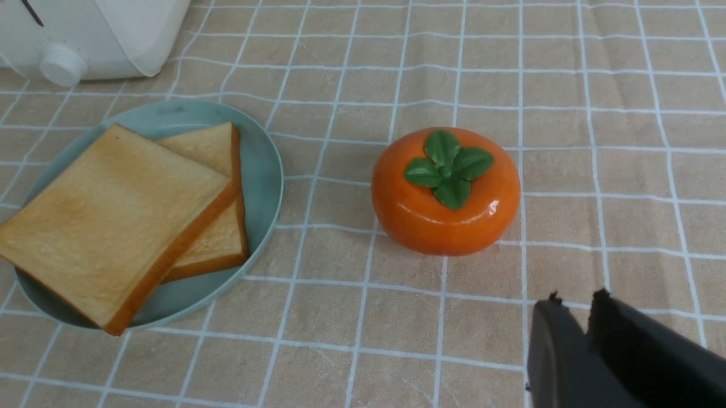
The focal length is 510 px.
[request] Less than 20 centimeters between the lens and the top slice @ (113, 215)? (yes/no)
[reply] No
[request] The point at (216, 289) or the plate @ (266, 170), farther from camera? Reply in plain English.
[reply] Of the two, the point at (216, 289) and the plate @ (266, 170), the farther is the plate @ (266, 170).
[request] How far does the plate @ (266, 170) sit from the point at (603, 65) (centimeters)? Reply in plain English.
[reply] Measured point to point, the point at (603, 65) and the plate @ (266, 170) are 27.2 centimeters apart.
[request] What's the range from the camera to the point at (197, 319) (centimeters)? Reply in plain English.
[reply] In camera coordinates, the point at (197, 319) has a depth of 32.3 centimeters.
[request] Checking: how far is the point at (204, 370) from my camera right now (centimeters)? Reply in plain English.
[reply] The point at (204, 370) lies at roughly 30.5 centimeters from the camera.
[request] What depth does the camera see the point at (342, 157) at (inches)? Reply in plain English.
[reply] Looking through the camera, the point at (342, 157) is about 14.9 inches away.
